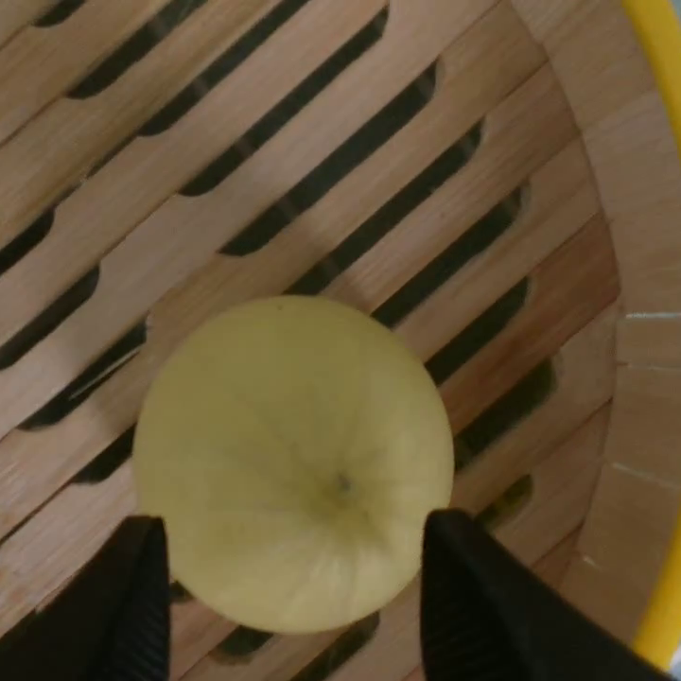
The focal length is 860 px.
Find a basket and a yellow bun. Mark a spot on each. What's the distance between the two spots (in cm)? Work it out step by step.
Basket: pixel (51, 171), depth ≈ 17.5 cm
Yellow bun: pixel (295, 443), depth ≈ 14.0 cm
Offset across the image ≈ 7.1 cm
Depth offset = 17.5 - 14.0 = 3.5 cm
Straight-line distance = √(offset across the image² + depth offset²) = √(7.1² + 3.5²) = 7.9 cm
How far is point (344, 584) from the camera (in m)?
0.141
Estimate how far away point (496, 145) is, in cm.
17.2
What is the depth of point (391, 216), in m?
0.176
